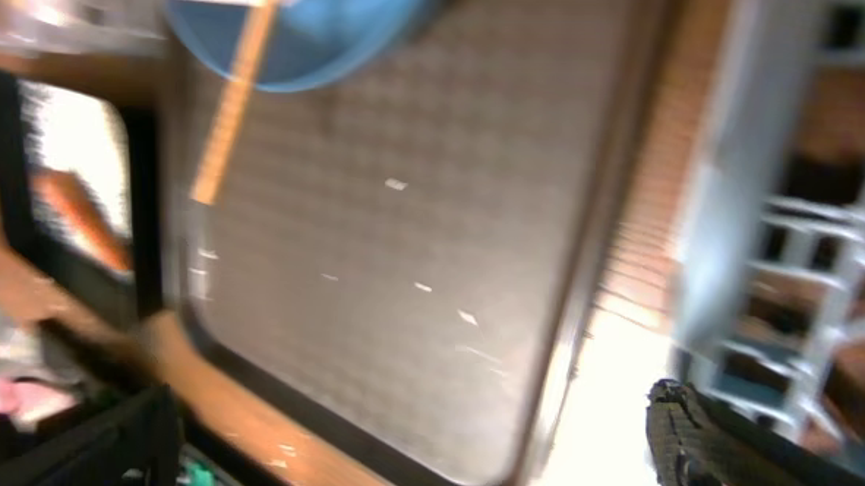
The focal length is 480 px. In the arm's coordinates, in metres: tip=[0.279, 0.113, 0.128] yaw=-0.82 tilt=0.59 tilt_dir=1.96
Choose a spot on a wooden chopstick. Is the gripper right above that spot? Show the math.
Wooden chopstick: at (256, 27)
Spot straight below the gripper: (572, 269)
Offset right in the picture ~ -0.137 m
Offset up in the picture ~ 0.106 m
Picture right, in the arm's axes = (cos(yaw), sin(yaw)) = (cos(-0.82), sin(-0.82)) = (0.682, -0.731)
Picture up, in the arm's axes = (-sin(yaw), cos(yaw)) = (0.731, 0.682)
Move = offset right * picture right + offset up * picture up = -0.137 * (0.682, -0.731) + 0.106 * (0.731, 0.682) = (-0.016, 0.172) m
Target = tip + move = (0.279, 0.113) + (-0.016, 0.172) = (0.263, 0.285) m
Distance to move = sqrt((-0.016)**2 + 0.172**2) = 0.173 m
Lined up (within 0.02 m)? 0.173 >= 0.02, so no
